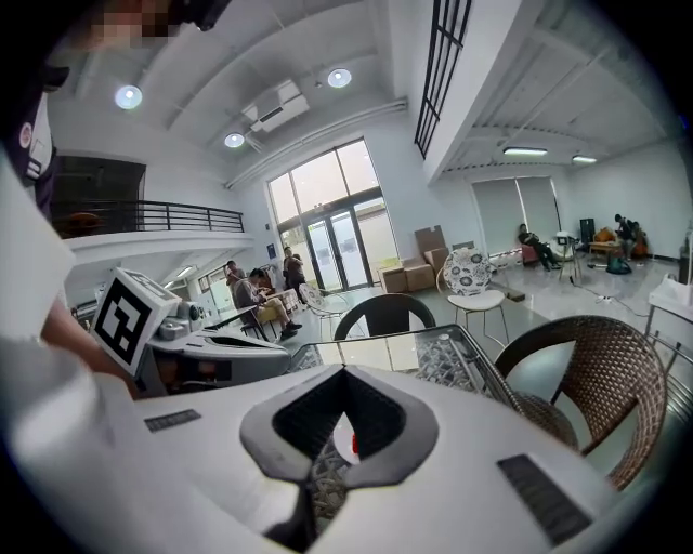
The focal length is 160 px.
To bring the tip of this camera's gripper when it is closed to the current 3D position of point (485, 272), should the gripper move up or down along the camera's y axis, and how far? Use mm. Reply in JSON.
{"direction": "up", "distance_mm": 142}

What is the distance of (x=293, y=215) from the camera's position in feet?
14.52

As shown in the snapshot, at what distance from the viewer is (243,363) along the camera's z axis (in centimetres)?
11.7

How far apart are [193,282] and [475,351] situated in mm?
8349

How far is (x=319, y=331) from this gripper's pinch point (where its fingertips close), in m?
2.33

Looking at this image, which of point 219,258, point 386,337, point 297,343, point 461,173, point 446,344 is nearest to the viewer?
point 446,344

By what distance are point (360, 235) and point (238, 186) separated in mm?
4339

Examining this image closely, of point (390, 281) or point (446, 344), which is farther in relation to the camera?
point (390, 281)

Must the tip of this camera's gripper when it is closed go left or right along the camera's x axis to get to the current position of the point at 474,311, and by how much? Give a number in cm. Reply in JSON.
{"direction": "right", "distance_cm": 79.9}

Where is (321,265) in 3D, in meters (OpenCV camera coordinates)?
(-0.711, -0.522, 4.618)

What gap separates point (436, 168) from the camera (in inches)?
97.28

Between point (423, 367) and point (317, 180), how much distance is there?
4.95 metres

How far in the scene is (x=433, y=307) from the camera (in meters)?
2.08

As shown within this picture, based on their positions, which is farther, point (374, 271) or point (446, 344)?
point (374, 271)

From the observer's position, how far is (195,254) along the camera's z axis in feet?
12.15

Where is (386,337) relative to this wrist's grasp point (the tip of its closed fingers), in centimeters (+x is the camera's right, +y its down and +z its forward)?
(14.4, 12.9, 43.2)

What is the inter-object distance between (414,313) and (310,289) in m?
1.19

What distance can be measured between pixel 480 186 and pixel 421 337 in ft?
15.17

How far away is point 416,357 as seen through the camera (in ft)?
1.30

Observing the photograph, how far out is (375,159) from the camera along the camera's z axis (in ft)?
11.34

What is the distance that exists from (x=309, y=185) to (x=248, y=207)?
210.7 cm

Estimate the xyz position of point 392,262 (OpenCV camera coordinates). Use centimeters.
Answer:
(120.1, -55.6, 411.4)

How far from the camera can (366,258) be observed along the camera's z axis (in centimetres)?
427.6

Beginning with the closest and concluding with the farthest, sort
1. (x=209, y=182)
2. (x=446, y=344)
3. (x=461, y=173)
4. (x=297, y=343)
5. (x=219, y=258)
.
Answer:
1. (x=446, y=344)
2. (x=297, y=343)
3. (x=461, y=173)
4. (x=209, y=182)
5. (x=219, y=258)

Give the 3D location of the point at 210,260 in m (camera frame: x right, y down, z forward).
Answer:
(-4.857, -0.855, 4.873)

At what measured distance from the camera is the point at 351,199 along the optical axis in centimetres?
401.1

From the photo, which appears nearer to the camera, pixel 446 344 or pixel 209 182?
pixel 446 344
